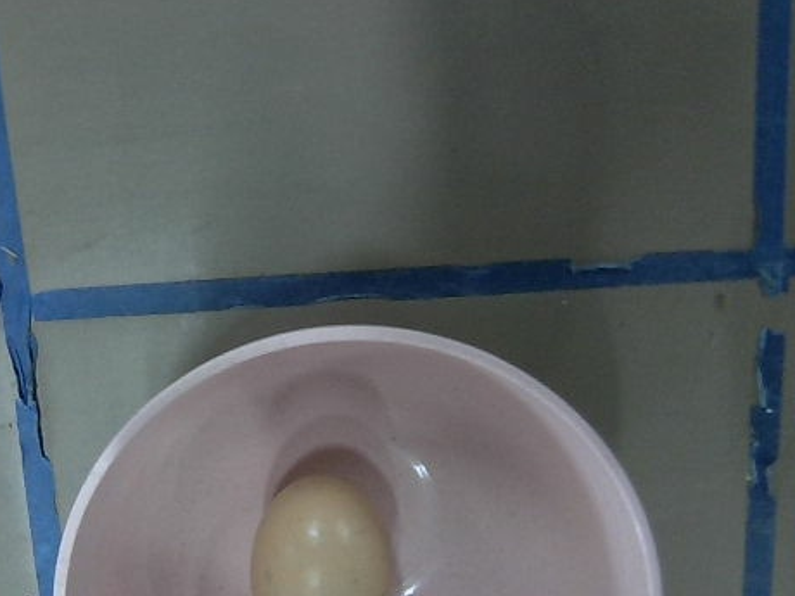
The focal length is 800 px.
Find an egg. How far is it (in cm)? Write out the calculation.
Location: (320, 565)
Edge pixels: (251, 572), (393, 572)
Span in pixels = 393 - 251 = 142 px
True span ≈ 4.3 cm
Distance = focal length · true span / span in pixels = 800 · 4.3 / 142 = 24.2 cm
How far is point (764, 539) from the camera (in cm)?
26.8
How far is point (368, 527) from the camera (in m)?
0.23
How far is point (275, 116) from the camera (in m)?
0.24
